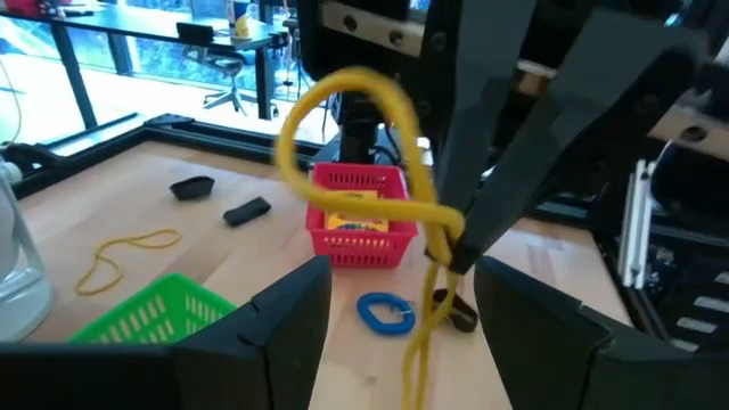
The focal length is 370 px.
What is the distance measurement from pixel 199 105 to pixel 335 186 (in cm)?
296.1

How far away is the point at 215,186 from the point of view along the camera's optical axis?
1.704ft

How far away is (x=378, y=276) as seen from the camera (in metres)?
0.397

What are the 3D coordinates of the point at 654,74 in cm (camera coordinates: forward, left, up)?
(9.5, -7.5, 3.5)

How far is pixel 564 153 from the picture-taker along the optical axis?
0.299 ft

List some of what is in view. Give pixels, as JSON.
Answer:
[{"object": "yellow rubber band", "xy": [362, 149]}]

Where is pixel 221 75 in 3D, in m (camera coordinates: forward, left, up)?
(3.108, 1.240, 1.126)

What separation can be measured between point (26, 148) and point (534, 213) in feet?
2.267

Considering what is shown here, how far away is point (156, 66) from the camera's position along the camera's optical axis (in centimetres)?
324.7

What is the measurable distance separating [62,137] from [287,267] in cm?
279.2

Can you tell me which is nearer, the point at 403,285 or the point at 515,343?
the point at 515,343

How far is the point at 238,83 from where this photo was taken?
3.012 m

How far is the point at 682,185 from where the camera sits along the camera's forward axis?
0.432 feet

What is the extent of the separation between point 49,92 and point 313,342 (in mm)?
3897

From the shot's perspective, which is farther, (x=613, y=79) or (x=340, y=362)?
(x=340, y=362)

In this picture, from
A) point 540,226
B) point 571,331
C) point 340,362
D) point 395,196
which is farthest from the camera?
point 540,226

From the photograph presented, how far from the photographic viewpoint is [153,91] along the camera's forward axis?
321.2 cm

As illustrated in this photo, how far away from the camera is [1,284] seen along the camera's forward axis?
31.2cm
